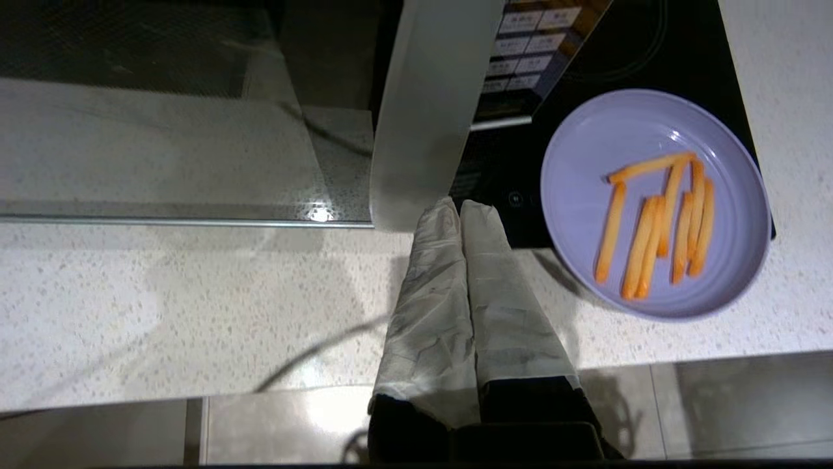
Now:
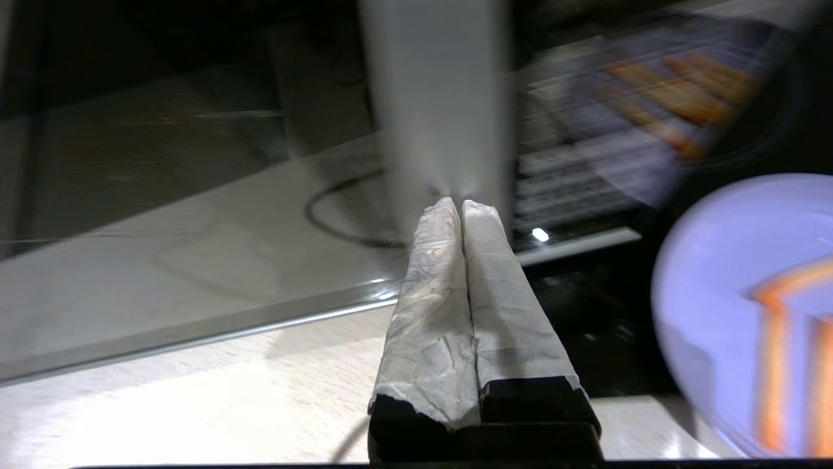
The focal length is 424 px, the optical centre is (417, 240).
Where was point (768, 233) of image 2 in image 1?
[624, 133]
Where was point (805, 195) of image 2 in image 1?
[651, 107]
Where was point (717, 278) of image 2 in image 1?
[585, 164]
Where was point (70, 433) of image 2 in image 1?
out of view
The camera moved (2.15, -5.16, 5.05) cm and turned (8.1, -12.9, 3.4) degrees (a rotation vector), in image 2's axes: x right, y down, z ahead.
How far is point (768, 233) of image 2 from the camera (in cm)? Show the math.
In image 1: (624, 133)
Lens distortion: small
Without the rotation = (624, 133) rotated by (-8.1, 12.9, -3.4) degrees = (744, 168)
Shift in y = 168 - 233 = -65 px
Pixels from centre = 168 - 240 = -72 px
Depth = (focal length * move down - pixels from centre * move ahead) / shift = (424 * (-5.16) - (-72) * 5.05) / (-65) = (-2187.84 - (-363.6)) / (-65) = -1824.24 / (-65) = 28.1 cm
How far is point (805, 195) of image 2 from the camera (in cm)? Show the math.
In image 1: (651, 107)
Lens distortion: small
Without the rotation = (651, 107) rotated by (-8.1, 12.9, -3.4) degrees = (774, 136)
Shift in y = 136 - 195 = -59 px
Pixels from centre = 136 - 240 = -104 px
Depth = (focal length * move down - pixels from centre * move ahead) / shift = (424 * (-5.16) - (-104) * 5.05) / (-59) = (-2187.84 - (-525.2)) / (-59) = -1662.64 / (-59) = 28.2 cm
